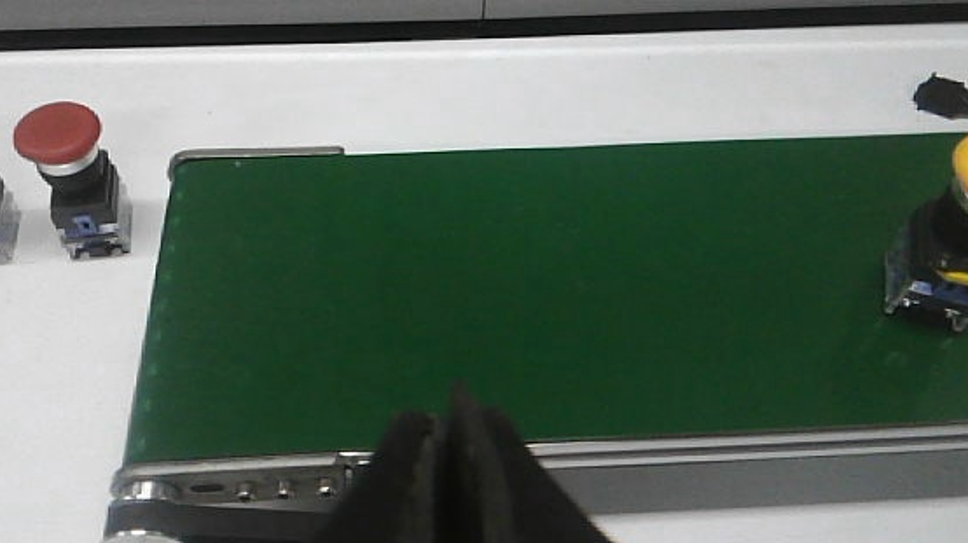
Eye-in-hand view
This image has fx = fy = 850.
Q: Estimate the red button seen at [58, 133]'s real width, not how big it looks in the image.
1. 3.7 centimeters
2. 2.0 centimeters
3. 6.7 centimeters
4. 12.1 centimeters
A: 1
